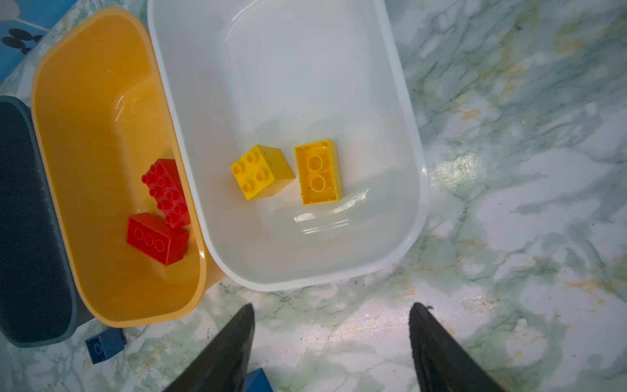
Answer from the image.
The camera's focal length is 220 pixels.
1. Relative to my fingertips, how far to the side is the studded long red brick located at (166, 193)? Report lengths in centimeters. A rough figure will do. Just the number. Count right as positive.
-17
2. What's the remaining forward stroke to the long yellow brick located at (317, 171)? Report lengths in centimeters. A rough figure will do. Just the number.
11
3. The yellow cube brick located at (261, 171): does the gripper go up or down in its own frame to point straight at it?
up
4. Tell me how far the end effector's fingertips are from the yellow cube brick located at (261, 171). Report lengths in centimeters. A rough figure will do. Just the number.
11
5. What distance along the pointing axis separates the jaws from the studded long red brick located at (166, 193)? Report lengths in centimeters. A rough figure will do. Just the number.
14
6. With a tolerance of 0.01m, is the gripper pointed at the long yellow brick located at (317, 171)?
no
